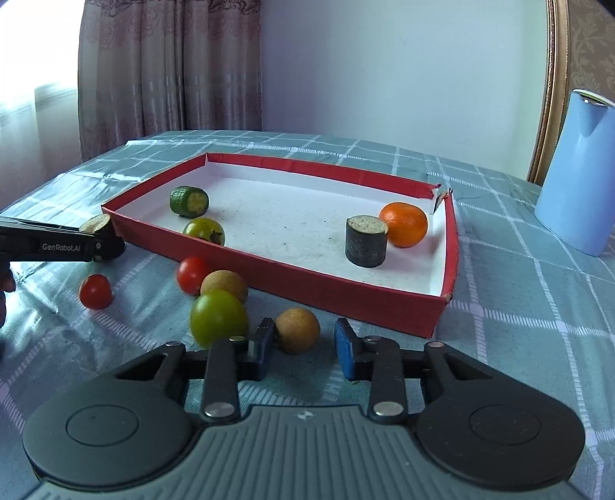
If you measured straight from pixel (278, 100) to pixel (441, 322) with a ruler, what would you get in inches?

52.0 inches

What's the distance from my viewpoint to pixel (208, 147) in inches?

Roughly 20.1 inches from the viewpoint.

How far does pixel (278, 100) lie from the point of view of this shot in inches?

The depth is 48.0 inches.

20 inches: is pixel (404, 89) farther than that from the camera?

yes

